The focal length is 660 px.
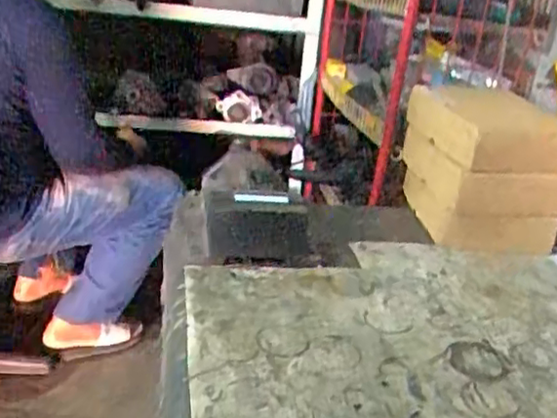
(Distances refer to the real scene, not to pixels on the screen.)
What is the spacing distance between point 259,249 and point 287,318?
22.4 centimetres

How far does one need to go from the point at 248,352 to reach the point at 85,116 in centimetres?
147.2

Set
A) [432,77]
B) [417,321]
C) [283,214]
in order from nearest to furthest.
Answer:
1. [417,321]
2. [283,214]
3. [432,77]

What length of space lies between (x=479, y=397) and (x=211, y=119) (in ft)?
4.640

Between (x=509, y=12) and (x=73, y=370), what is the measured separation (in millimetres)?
1324

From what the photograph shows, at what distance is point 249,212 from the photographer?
3.434 feet

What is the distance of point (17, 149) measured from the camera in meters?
1.437

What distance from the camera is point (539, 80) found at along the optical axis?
1.295 metres

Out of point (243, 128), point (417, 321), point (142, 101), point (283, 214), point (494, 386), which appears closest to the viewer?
point (494, 386)

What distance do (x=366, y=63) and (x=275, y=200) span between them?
968mm

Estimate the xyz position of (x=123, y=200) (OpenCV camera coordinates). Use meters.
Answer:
(-0.359, -0.019, 1.555)

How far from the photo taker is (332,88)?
1959 millimetres

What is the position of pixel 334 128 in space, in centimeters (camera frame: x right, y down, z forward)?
(16.1, -23.3, 191.5)

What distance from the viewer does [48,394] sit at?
168.0cm

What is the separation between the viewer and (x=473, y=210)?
45.22 inches

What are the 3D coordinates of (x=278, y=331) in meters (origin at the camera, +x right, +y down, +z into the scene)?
(0.000, 0.160, 0.870)

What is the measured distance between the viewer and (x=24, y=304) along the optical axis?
187.7 cm

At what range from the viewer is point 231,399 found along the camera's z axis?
744 mm

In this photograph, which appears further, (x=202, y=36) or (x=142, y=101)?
(x=142, y=101)

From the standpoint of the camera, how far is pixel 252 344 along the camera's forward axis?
0.843 metres

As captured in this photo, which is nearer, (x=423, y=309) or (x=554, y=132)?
(x=423, y=309)

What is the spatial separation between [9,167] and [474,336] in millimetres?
1076

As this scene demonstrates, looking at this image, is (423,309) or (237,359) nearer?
(237,359)
